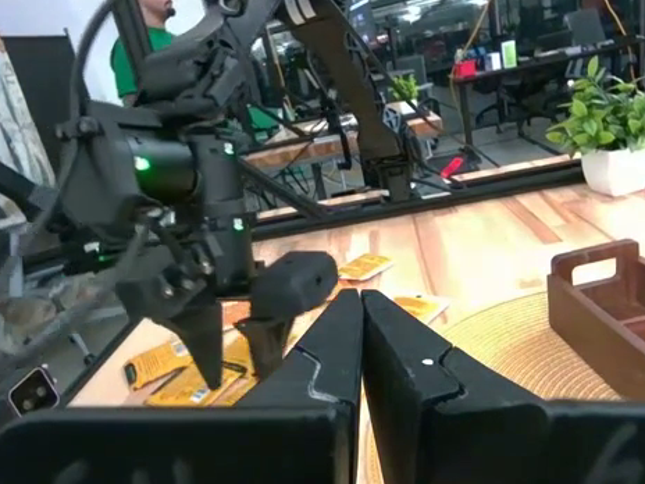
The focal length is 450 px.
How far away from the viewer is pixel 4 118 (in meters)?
2.63

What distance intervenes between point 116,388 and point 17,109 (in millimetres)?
2949

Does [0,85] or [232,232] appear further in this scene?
[0,85]

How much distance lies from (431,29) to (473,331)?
4.24 meters

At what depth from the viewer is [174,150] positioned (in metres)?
0.30

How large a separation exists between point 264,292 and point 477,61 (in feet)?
13.93

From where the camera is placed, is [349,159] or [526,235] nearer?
[526,235]

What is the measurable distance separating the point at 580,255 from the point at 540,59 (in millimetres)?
4162

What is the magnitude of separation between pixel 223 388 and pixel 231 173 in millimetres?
198

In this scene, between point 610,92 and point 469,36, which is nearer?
point 610,92

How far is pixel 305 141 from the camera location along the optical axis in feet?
5.87

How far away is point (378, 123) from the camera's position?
2.176 feet

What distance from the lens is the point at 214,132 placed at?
334 millimetres

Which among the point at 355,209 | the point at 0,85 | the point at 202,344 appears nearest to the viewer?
the point at 202,344

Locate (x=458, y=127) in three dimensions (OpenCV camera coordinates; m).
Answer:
(1.286, -1.089, 4.270)

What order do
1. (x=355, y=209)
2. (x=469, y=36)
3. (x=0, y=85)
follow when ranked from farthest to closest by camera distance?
(x=469, y=36) > (x=0, y=85) > (x=355, y=209)

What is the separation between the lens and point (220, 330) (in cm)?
38.4

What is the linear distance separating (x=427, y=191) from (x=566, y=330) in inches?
17.02

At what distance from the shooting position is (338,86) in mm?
616

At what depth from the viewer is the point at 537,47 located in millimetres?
3943

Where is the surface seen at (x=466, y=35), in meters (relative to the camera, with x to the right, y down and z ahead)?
(1.296, -1.859, 4.028)

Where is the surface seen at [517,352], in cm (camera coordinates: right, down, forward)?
(15.9, 9.0, 36.7)

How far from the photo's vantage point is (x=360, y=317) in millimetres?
89
